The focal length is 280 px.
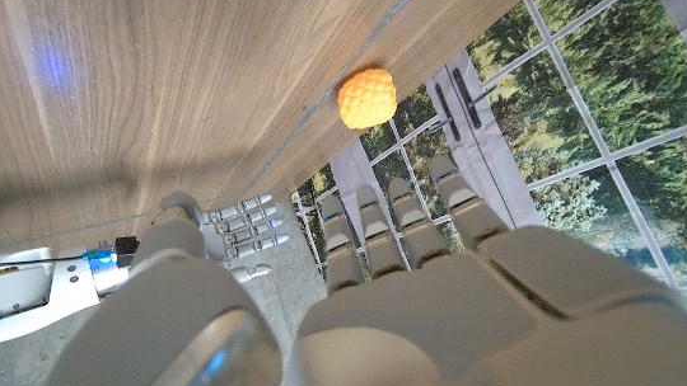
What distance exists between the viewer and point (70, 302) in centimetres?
32.5

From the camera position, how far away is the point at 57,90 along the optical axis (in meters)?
0.272

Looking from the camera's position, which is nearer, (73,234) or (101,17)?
(101,17)

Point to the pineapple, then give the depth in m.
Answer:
[365,98], 0.450 m

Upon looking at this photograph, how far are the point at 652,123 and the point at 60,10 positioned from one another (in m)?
0.678

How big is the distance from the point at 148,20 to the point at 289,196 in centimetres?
85.2

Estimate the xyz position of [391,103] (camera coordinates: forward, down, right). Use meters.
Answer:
(0.457, -0.131, 0.076)

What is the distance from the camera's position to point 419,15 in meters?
0.412

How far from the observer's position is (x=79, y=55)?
25.0cm

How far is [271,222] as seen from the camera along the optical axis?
51.9cm

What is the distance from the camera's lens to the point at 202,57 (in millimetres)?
312

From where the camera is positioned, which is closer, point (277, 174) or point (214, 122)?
point (214, 122)

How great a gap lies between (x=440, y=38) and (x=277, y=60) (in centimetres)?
29.9

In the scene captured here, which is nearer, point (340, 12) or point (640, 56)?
point (340, 12)

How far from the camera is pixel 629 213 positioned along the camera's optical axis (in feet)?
1.431

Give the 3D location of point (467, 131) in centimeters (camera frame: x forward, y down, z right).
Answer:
(58.7, -11.5, 25.3)

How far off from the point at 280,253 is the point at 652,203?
3.005 feet

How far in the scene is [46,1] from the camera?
0.205 meters
